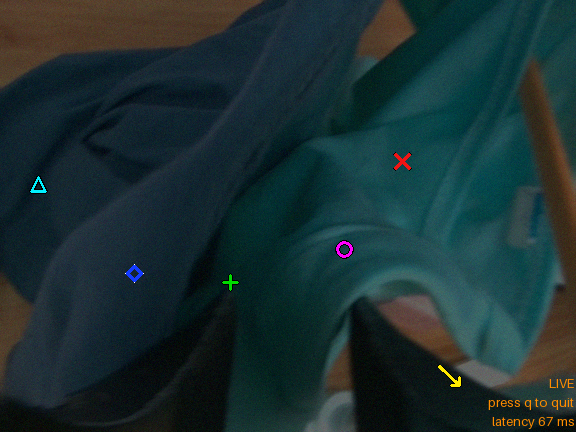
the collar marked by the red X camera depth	17 cm
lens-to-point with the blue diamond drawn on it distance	13 cm
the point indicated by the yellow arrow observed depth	8 cm
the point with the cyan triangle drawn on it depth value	40 cm
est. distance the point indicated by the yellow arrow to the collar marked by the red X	10 cm
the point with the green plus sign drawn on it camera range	14 cm
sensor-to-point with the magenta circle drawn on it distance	13 cm
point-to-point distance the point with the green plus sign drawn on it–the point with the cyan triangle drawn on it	31 cm
